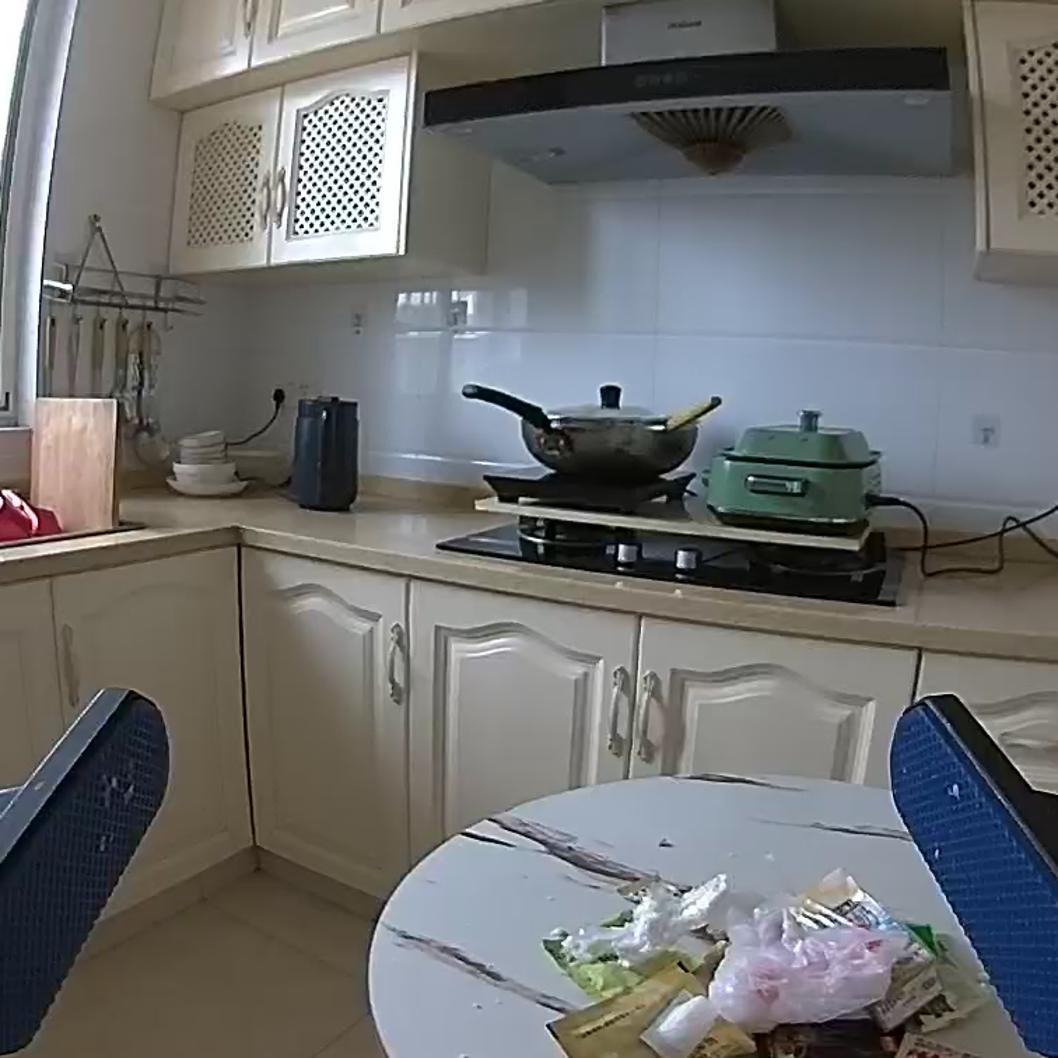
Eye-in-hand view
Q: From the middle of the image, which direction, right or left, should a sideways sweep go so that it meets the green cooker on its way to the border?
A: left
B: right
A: B
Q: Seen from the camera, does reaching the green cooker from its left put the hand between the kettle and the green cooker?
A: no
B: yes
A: B
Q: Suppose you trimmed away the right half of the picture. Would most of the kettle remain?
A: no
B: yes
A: B
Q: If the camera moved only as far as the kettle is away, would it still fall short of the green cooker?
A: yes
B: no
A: B
